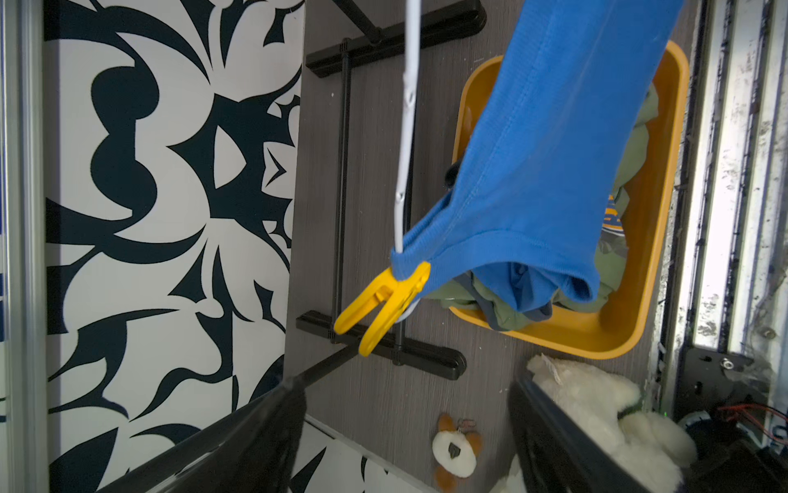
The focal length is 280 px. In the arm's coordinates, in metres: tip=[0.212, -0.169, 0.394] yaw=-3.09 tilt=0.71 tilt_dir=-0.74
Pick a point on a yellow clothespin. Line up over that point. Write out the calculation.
Yellow clothespin: at (387, 290)
Going straight down, the gripper lands at: (516, 288)
Error right in the image ≈ -0.033 m
Error up in the image ≈ 0.025 m
Image right, in the arm's axes = (cos(yaw), sin(yaw)) = (cos(-3.09), sin(-3.09)) = (-0.999, -0.052)
Image up, in the arm's axes = (-sin(yaw), cos(yaw)) = (0.052, -0.999)
Move = error right · image right + error up · image up = -0.033 · (-0.999, -0.052) + 0.025 · (0.052, -0.999) = (0.034, -0.023) m
New position = tip + move = (0.212, -0.169) + (0.034, -0.023) = (0.246, -0.192) m
Distance to move = √(0.034² + (-0.023)²) = 0.041 m
Lined up already (within 0.02 m)? 0.041 ≥ 0.02, so no
